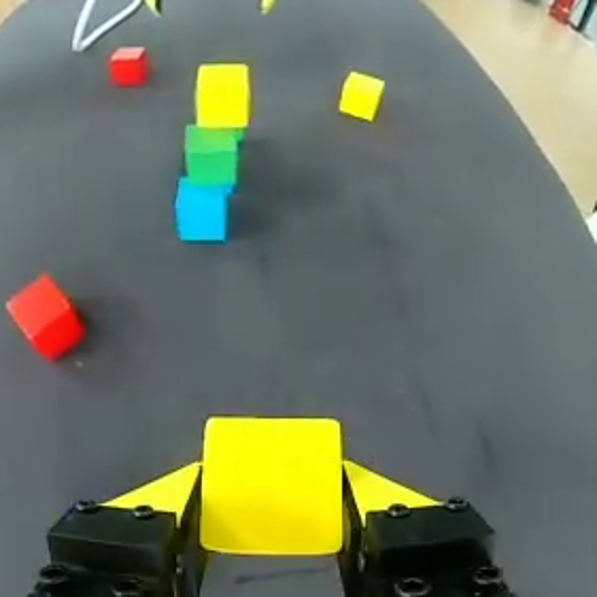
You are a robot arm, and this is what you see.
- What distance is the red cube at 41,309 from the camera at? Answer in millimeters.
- around 217 millimeters
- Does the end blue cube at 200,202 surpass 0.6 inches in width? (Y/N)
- Y
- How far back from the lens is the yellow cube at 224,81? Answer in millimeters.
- around 242 millimeters
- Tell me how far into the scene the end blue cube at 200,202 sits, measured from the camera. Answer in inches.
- around 10.5 inches
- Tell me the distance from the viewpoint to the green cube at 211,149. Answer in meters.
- around 0.250 meters
